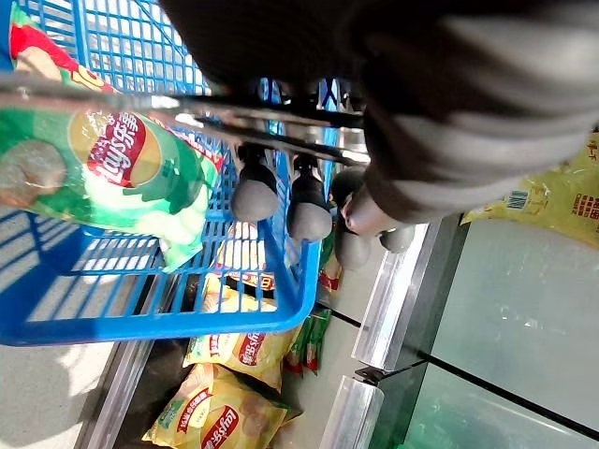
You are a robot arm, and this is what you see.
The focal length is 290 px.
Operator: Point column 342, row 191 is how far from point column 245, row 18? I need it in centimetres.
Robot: 7.5 cm.
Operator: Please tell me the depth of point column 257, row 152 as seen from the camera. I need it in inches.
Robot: 4.8 in.
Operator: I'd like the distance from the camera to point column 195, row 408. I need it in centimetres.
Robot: 60.9 cm.
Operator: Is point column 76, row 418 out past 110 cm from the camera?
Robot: Nope.
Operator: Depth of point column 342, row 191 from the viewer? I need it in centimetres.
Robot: 12.7 cm.
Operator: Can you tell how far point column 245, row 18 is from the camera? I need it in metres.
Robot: 0.062 m.
